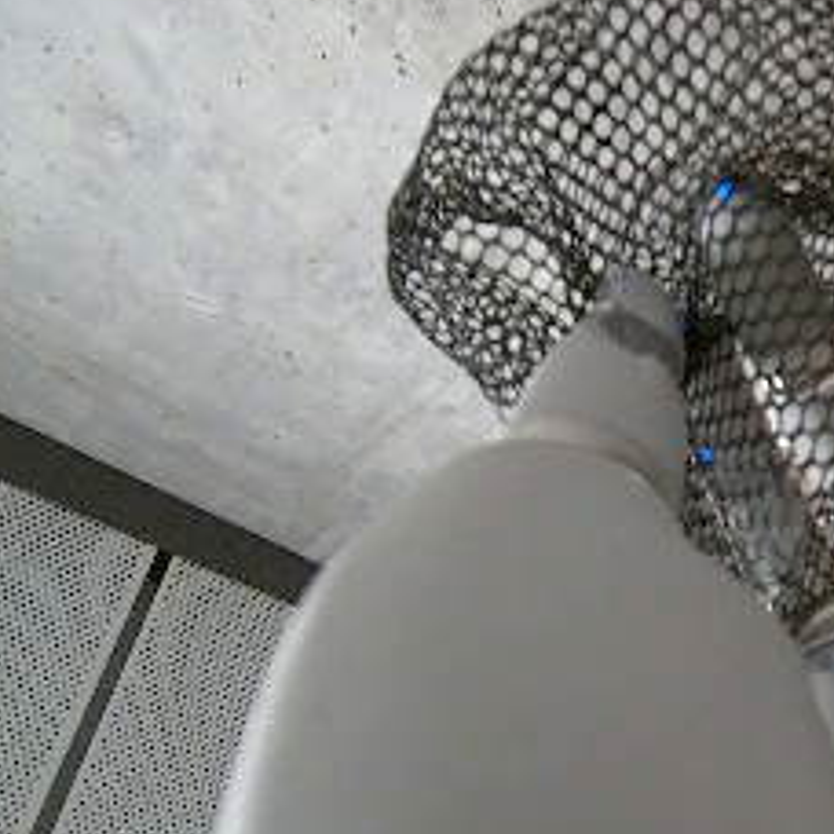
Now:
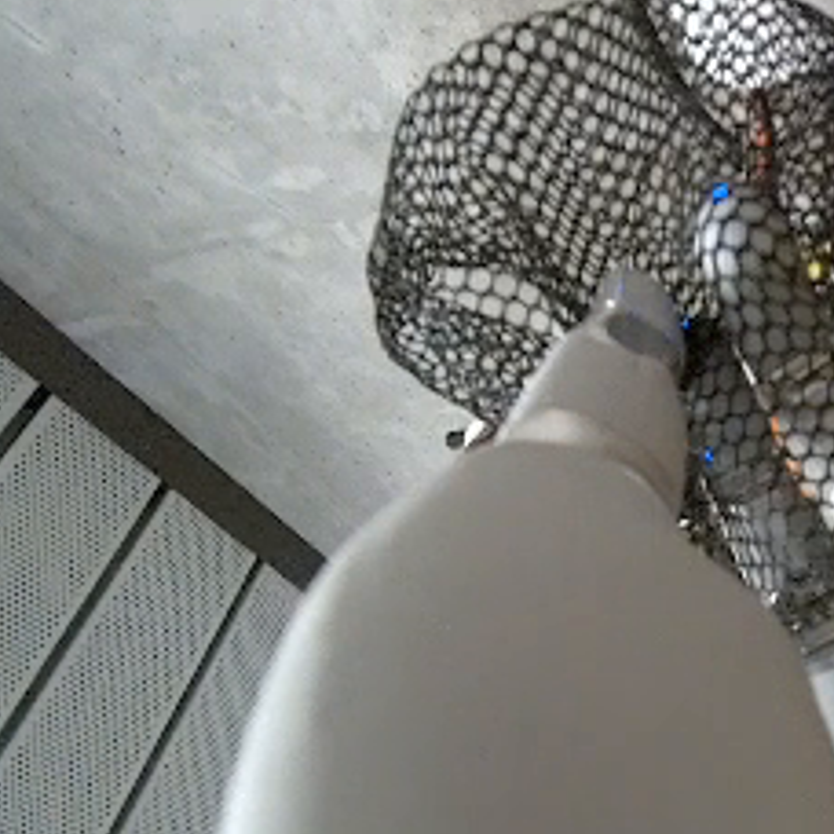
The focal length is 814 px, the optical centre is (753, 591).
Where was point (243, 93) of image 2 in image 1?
[372, 265]
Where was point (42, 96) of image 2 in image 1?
[225, 352]
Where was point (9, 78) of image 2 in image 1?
[198, 348]
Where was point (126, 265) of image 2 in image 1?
[332, 474]
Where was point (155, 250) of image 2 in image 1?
[349, 450]
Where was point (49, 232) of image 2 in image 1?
[268, 471]
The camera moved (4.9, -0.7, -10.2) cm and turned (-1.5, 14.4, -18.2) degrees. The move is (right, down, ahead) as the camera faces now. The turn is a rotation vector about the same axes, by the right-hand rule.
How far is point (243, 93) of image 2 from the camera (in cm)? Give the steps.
Match in image 1: (372, 265)
Lens distortion: small, but non-square pixels can throw off triangulation
Depth ≈ 83.0 cm
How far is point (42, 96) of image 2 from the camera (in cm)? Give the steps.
Match in image 1: (225, 352)
Lens distortion: small, but non-square pixels can throw off triangulation
Depth ≈ 86.8 cm
